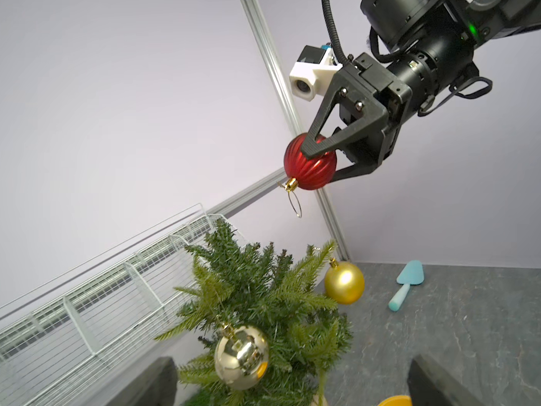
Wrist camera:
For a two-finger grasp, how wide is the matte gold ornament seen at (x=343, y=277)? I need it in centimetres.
5.6cm.
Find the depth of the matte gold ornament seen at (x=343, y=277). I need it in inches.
14.0in.
